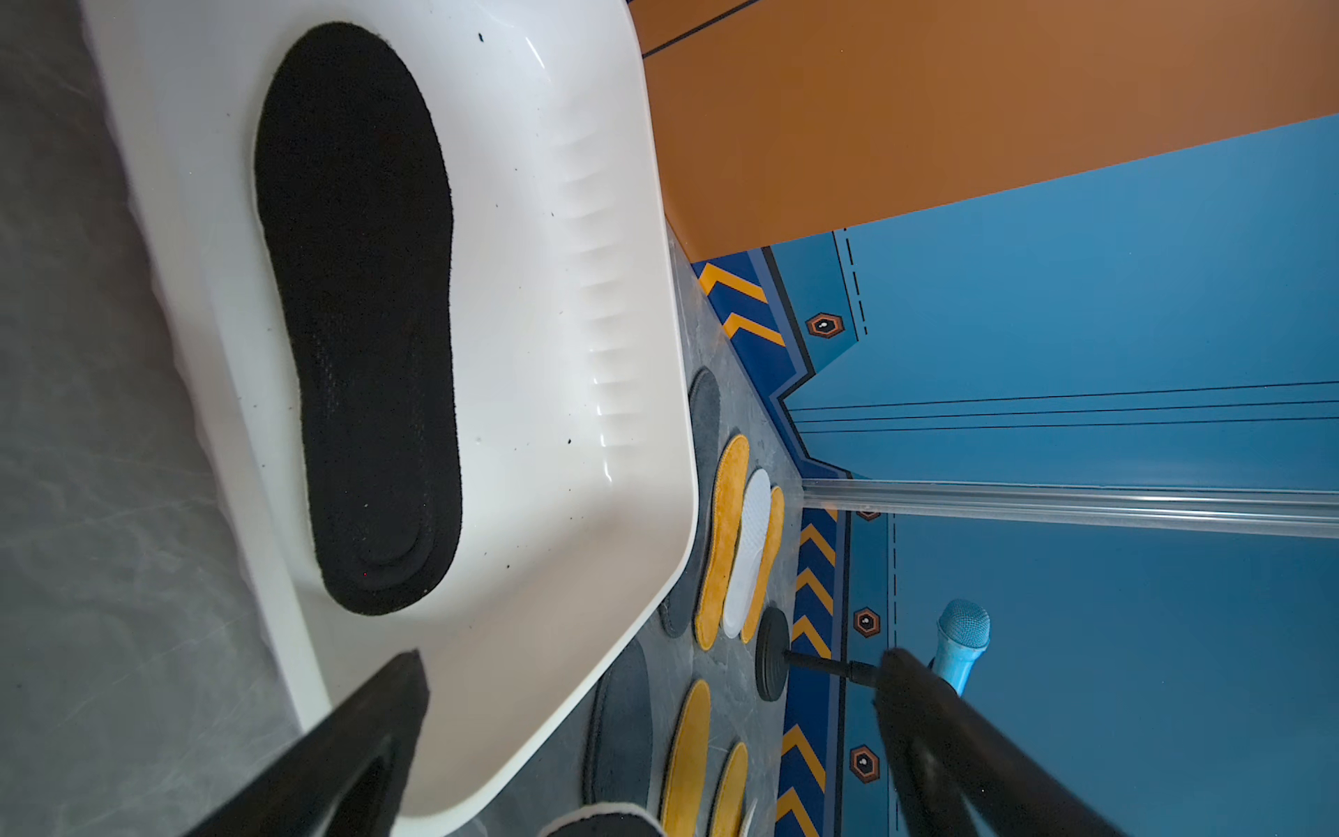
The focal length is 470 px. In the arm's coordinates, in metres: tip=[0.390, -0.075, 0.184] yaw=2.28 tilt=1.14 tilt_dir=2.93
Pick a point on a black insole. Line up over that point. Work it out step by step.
Black insole: pixel (351, 172)
Where the gripper would land: (274, 580)
Offset right in the picture ≈ 0.010 m
Offset up in the picture ≈ 0.156 m
Picture right, in the arm's axes = (cos(yaw), sin(yaw)) = (cos(2.28), sin(2.28)) = (-0.651, 0.759)
Picture up, in the arm's axes = (-sin(yaw), cos(yaw)) = (-0.759, -0.651)
Move = offset right × picture right + offset up × picture up = 0.010 × (-0.651, 0.759) + 0.156 × (-0.759, -0.651) = (-0.125, -0.094) m
Target = tip + move = (0.390, -0.075) + (-0.125, -0.094) = (0.265, -0.169) m
Distance to move = √((-0.125)² + (-0.094)²) = 0.156 m
Lined up already (within 0.02 m)? 0.156 ≥ 0.02, so no
